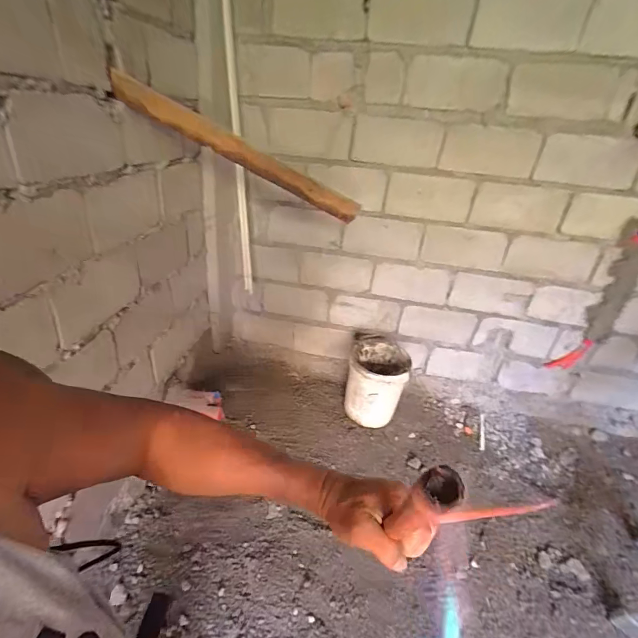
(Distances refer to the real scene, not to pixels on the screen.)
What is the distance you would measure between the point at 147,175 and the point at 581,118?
5.709 ft

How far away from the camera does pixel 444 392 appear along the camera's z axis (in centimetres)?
205.5

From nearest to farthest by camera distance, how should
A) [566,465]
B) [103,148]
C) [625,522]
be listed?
1. [103,148]
2. [625,522]
3. [566,465]

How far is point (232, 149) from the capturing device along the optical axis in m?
1.09

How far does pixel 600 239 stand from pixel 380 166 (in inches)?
41.86

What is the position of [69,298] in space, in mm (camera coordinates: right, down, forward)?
(-699, -55, 989)

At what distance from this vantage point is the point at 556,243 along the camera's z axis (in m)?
1.76

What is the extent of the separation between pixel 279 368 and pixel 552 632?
1526mm

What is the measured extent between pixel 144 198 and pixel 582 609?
6.722 ft

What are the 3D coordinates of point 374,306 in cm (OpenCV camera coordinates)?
(30.4, -6.7, 202.1)

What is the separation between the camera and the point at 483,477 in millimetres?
1683

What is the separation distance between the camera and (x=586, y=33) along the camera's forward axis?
4.790ft

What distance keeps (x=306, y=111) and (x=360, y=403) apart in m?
1.43

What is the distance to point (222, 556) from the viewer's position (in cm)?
125.8

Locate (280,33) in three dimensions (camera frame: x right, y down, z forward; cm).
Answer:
(-16.9, -122.6, 156.9)

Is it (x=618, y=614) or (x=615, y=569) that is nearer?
(x=618, y=614)

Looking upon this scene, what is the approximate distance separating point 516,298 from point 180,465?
1.92 meters

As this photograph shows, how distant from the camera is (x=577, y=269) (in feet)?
5.83

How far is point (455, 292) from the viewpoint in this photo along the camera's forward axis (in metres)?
1.92

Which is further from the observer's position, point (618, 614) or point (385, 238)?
point (385, 238)

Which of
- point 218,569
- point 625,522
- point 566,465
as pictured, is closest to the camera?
point 218,569

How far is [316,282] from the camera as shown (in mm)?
2033

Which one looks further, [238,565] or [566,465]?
[566,465]
